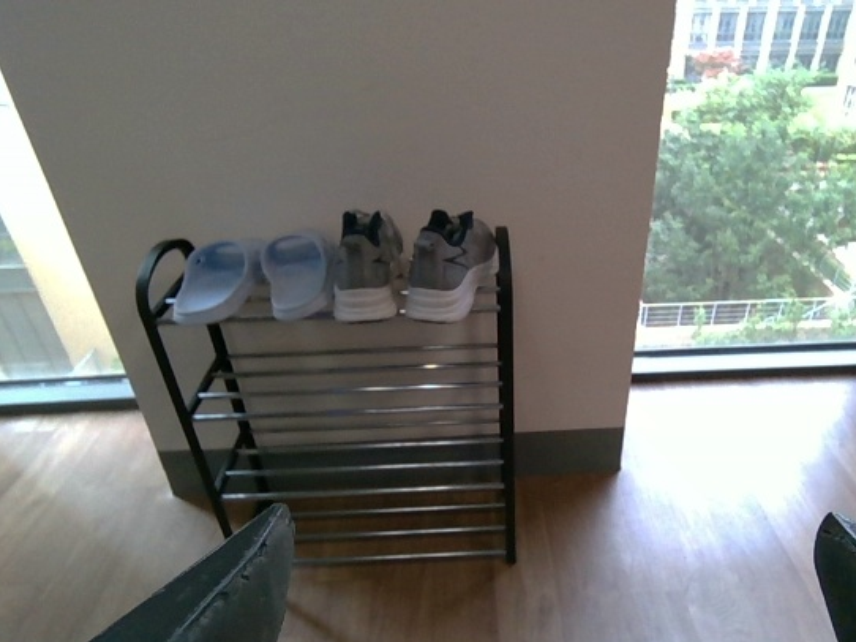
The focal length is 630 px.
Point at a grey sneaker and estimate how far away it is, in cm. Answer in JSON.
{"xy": [457, 245], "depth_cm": 80.1}
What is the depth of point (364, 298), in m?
0.816
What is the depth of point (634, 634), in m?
0.948
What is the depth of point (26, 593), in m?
1.019
